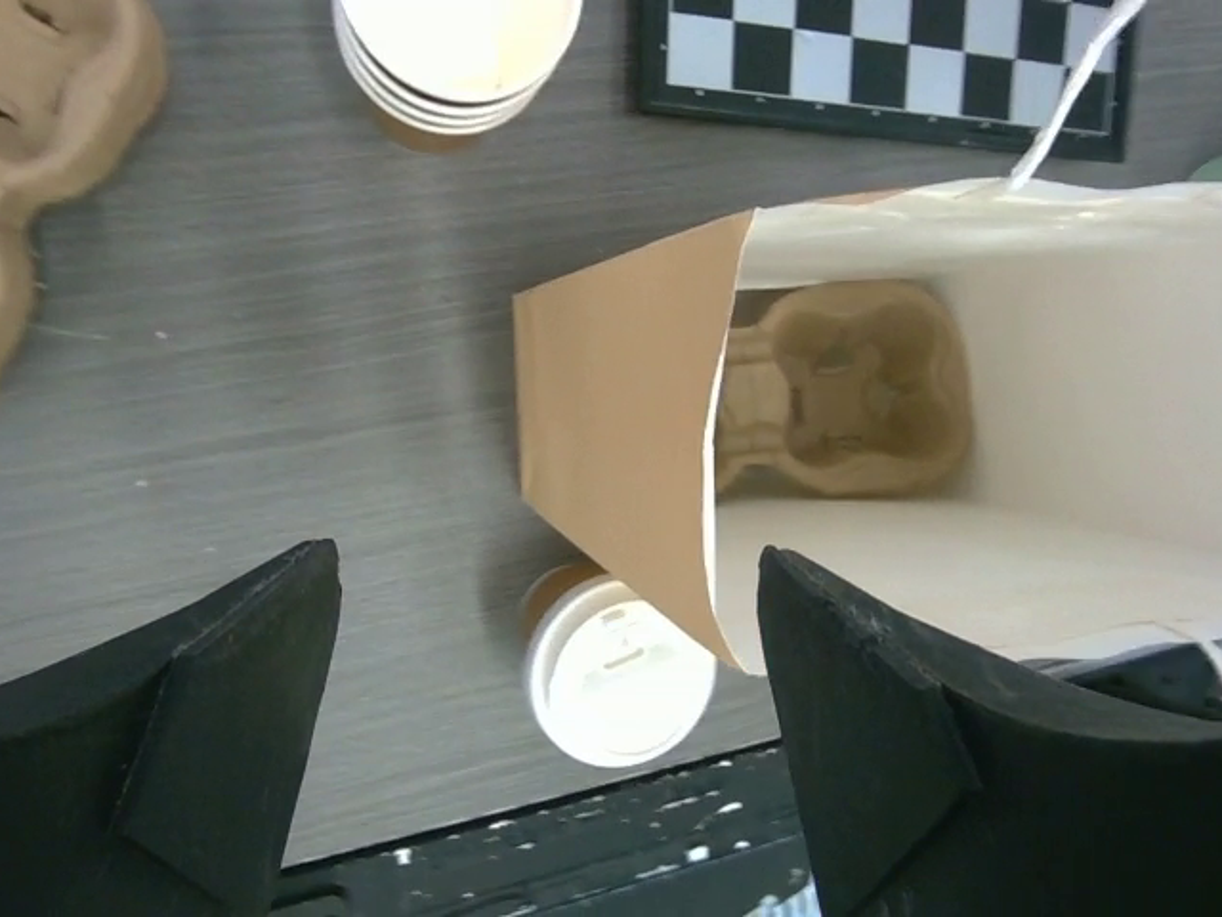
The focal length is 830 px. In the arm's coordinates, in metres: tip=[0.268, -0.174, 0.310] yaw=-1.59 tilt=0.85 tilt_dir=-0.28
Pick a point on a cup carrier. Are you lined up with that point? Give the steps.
Cup carrier: at (848, 392)
Where the gripper would land if lowered vertically: (397, 464)
Gap right in the image ≈ 0.239 m
Gap up in the image ≈ 0.037 m
Image right, in the arm's axes = (cos(yaw), sin(yaw)) = (cos(-1.59), sin(-1.59)) = (-0.019, -1.000)
Image up, in the arm's axes = (-sin(yaw), cos(yaw)) = (1.000, -0.019)
Move = gap right × image right + gap up × image up = 0.239 × (-0.019, -1.000) + 0.037 × (1.000, -0.019) = (0.032, -0.240) m
Goal = tip + move = (0.268, -0.174) + (0.032, -0.240) = (0.300, -0.414) m
Length of the move = √(0.032² + (-0.240)²) = 0.242 m
Lined up (within 0.02 m)? 0.242 ≥ 0.02, so no
